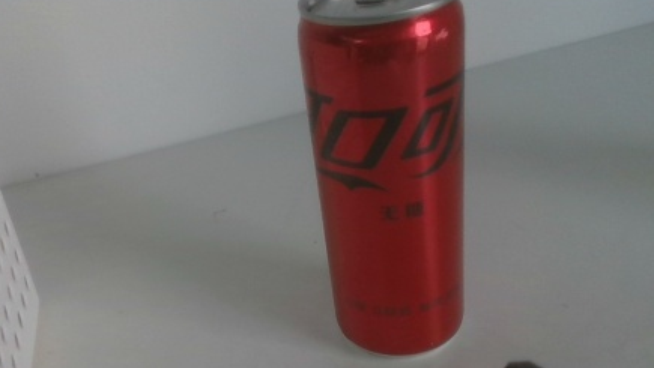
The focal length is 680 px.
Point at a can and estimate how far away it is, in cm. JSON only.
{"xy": [382, 24], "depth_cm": 20.4}
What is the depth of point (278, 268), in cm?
35.9
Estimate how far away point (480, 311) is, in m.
0.306
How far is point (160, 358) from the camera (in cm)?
31.4
